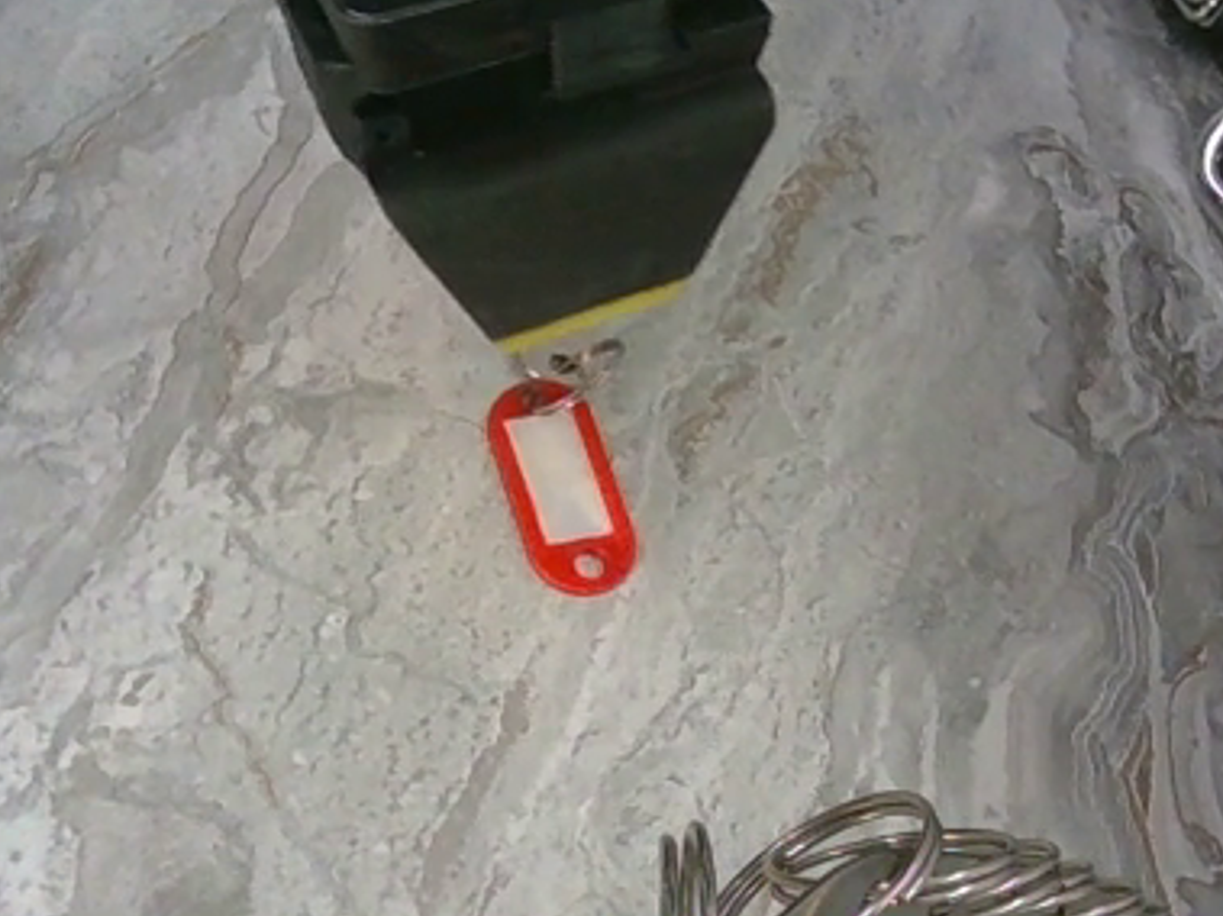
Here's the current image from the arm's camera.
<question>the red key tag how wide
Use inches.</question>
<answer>roughly 0.8 inches</answer>
